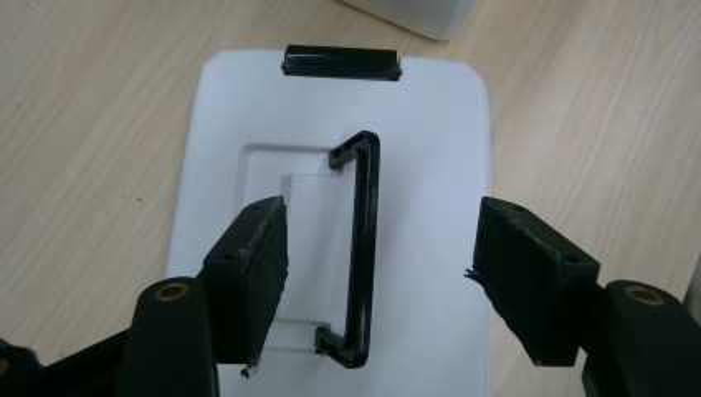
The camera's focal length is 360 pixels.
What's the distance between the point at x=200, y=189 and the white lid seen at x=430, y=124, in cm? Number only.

13.4

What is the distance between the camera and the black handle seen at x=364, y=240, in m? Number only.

0.150

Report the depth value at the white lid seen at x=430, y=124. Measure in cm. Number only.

20.3

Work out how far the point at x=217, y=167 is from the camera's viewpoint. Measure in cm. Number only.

20.2

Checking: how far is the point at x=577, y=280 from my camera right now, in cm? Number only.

6.9

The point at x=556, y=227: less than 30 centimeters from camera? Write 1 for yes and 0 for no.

1

